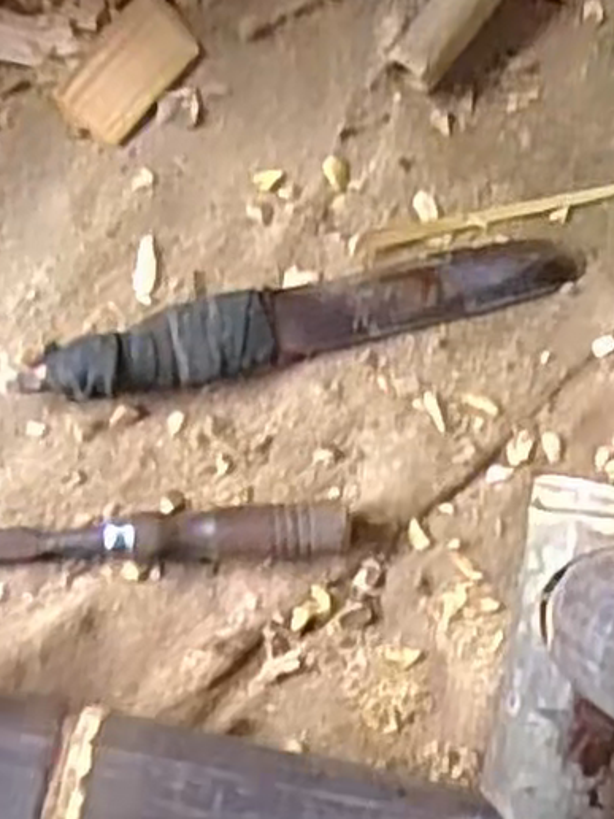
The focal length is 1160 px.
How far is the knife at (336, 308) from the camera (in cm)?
54.7
